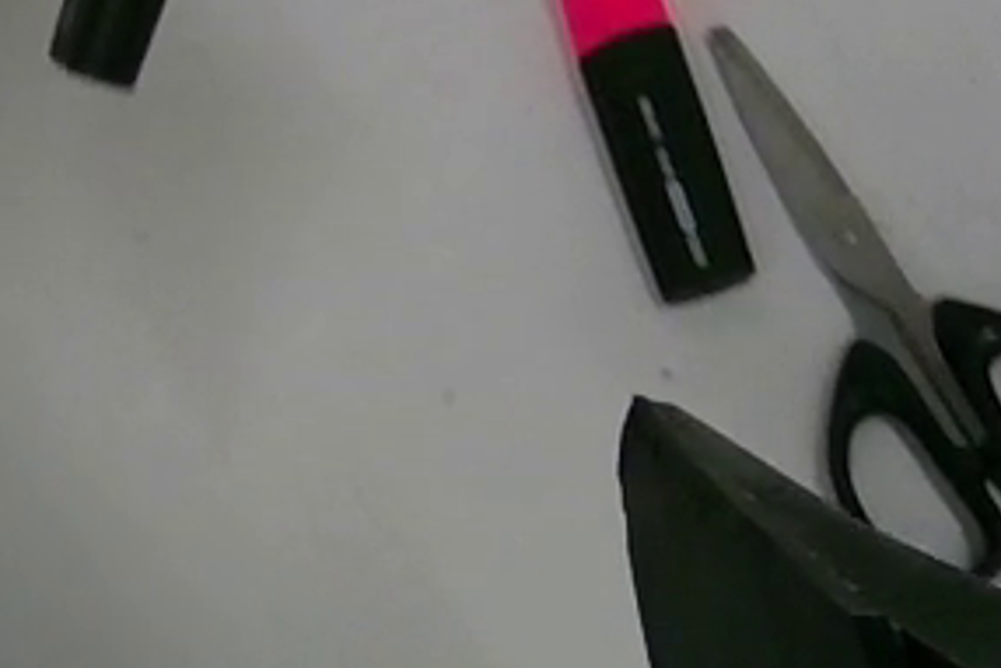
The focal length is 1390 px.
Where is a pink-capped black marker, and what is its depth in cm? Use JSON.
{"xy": [617, 15], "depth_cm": 36.5}
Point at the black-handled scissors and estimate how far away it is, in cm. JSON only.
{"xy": [922, 365], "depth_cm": 31.4}
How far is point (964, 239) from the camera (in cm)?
32.5
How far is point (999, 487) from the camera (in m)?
0.30
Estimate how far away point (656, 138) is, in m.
0.35
